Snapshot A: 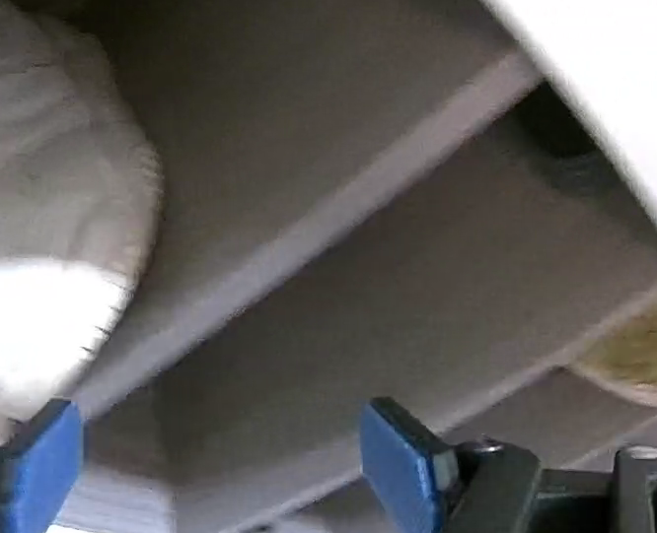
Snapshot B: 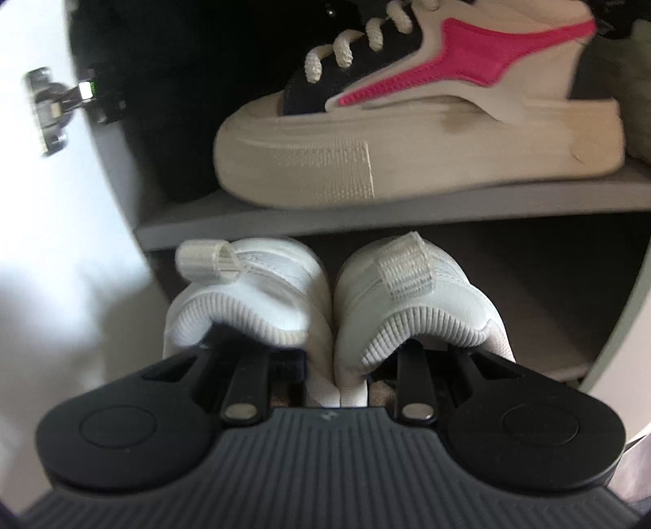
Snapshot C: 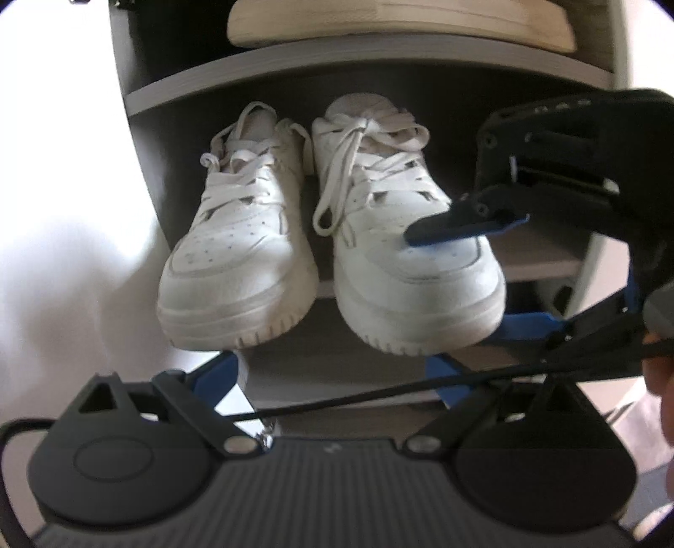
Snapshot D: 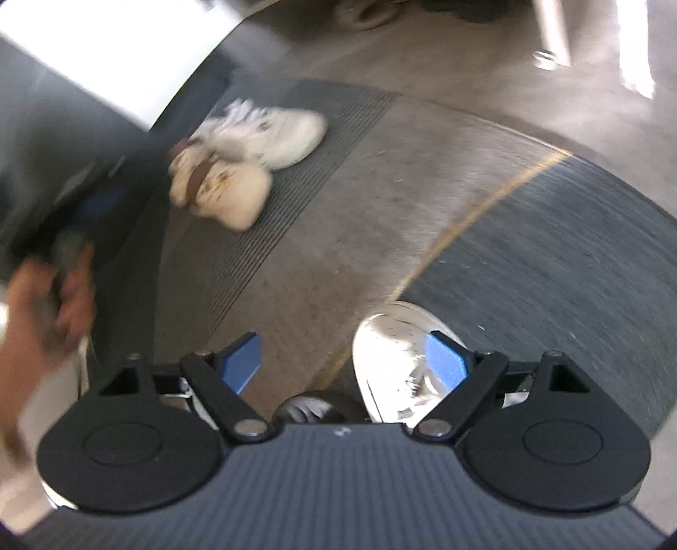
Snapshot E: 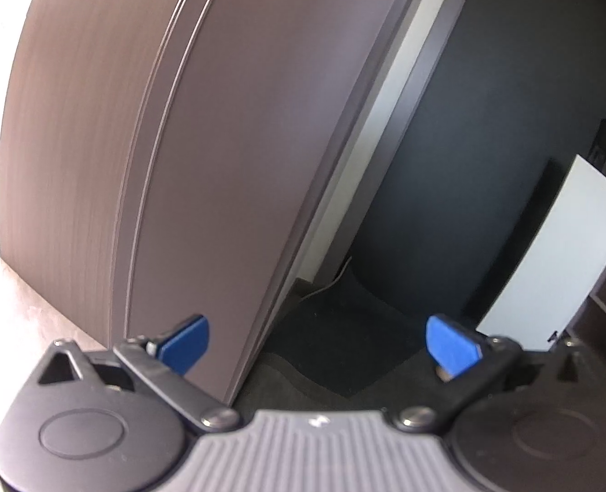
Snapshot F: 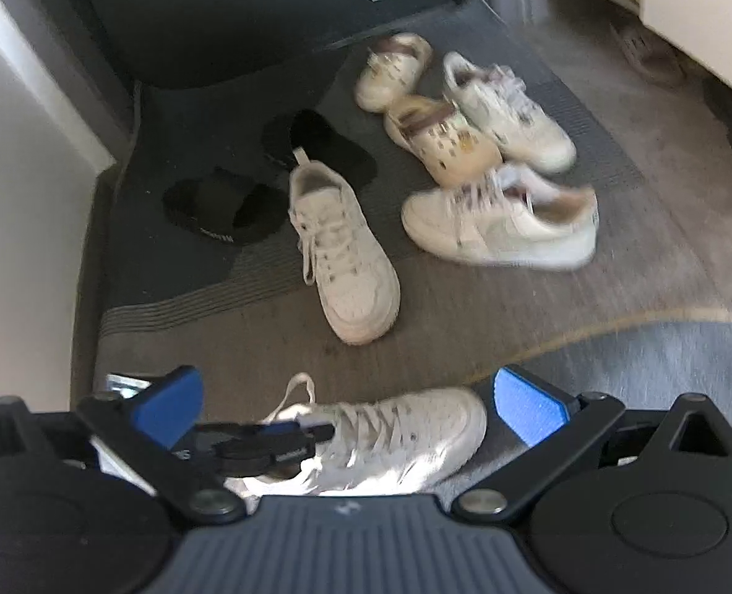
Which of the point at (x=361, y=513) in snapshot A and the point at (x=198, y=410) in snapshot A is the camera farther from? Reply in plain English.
Of the point at (x=361, y=513) in snapshot A and the point at (x=198, y=410) in snapshot A, the one with the larger depth is the point at (x=361, y=513) in snapshot A.
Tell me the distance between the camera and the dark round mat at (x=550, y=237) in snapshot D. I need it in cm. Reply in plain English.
The estimated depth of the dark round mat at (x=550, y=237) in snapshot D from the camera is 23.8 centimeters.
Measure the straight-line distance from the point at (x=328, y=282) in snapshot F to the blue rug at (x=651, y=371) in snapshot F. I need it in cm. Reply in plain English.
The blue rug at (x=651, y=371) in snapshot F lies at a distance from the point at (x=328, y=282) in snapshot F of about 42.9 centimeters.
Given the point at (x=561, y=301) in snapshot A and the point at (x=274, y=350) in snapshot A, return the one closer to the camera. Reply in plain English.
The point at (x=561, y=301) in snapshot A and the point at (x=274, y=350) in snapshot A differ in depth, and the closer of them is the point at (x=561, y=301) in snapshot A.
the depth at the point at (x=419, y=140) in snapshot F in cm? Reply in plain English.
The point at (x=419, y=140) in snapshot F lies at roughly 67.8 centimeters from the camera.
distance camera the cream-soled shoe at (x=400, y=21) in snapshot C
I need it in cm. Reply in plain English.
From where the picture was taken, the cream-soled shoe at (x=400, y=21) in snapshot C is about 14.4 centimeters away.
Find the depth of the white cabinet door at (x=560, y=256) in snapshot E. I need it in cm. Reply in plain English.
The distance between the lens and the white cabinet door at (x=560, y=256) in snapshot E is 100.1 centimeters.
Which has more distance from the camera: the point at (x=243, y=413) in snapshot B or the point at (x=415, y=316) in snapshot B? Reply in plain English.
Between the point at (x=415, y=316) in snapshot B and the point at (x=243, y=413) in snapshot B, the one lying at greater depth is the point at (x=415, y=316) in snapshot B.
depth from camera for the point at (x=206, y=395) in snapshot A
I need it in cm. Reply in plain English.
The camera sees the point at (x=206, y=395) in snapshot A at a depth of 49.7 centimeters.
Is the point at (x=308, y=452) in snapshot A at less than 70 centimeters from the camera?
yes
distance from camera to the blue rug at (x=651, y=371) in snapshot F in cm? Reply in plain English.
The blue rug at (x=651, y=371) in snapshot F sits 48.2 centimeters from the camera.
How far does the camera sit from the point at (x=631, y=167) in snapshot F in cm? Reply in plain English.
The camera's distance to the point at (x=631, y=167) in snapshot F comes out to 63.1 centimeters.
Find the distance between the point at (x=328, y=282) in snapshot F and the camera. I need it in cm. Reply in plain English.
Seen from the camera, the point at (x=328, y=282) in snapshot F lies at a depth of 58.7 centimeters.
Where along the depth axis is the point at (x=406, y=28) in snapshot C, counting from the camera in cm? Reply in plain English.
The depth of the point at (x=406, y=28) in snapshot C is 14.8 centimeters.
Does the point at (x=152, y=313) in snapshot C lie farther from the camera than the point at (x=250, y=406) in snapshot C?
no
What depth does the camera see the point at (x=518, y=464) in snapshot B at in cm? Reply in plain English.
The estimated depth of the point at (x=518, y=464) in snapshot B from the camera is 4.1 centimeters.
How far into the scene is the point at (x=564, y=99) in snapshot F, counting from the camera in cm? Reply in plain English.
The camera sees the point at (x=564, y=99) in snapshot F at a depth of 73.6 centimeters.
